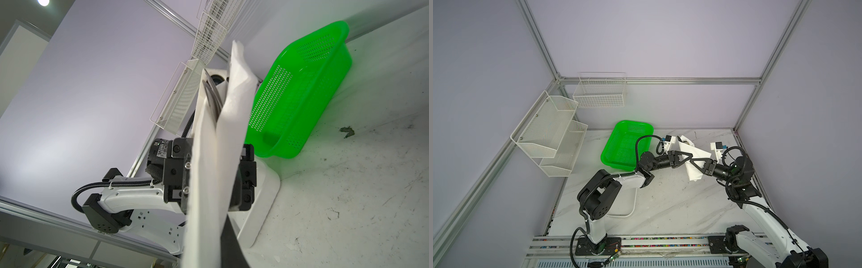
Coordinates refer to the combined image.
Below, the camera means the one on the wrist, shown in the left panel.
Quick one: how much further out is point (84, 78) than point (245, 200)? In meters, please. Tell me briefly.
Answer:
Around 0.508 m, I think.
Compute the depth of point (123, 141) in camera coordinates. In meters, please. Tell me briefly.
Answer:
Depth: 0.715 m.
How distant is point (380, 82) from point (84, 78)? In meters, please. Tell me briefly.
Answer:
That's roughly 1.000 m.
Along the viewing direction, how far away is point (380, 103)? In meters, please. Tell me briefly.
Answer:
Looks like 0.300 m.
